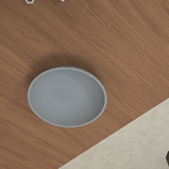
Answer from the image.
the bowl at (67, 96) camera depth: 12.4 in
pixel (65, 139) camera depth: 15.0 in
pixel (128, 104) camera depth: 12.9 in
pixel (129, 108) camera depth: 13.1 in
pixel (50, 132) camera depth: 14.6 in
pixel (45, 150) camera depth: 15.8 in
